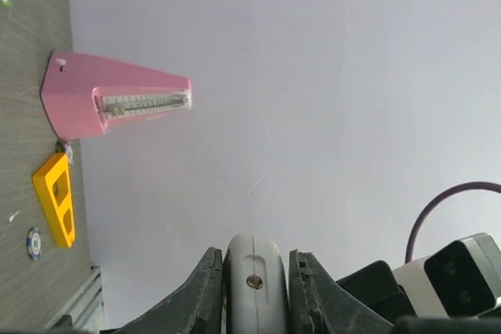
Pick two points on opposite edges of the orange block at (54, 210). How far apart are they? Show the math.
Actual size ≈ 12.5 cm
Edges: (49, 158), (58, 246)
Apparent size = √((58 − 49)² + (246 − 158)²) = 88 px
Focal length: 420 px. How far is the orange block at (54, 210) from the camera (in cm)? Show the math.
Distance from the camera = focal length × actual size / apparent size = 420 × 12.5 / 88 = 59.7 cm
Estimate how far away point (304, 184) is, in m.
0.85
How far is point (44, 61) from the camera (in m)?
0.58
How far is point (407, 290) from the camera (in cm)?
27.4
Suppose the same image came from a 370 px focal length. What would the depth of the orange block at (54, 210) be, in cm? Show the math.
Distance from the camera = focal length × actual size / apparent size = 370 × 12.5 / 88 = 52.6 cm
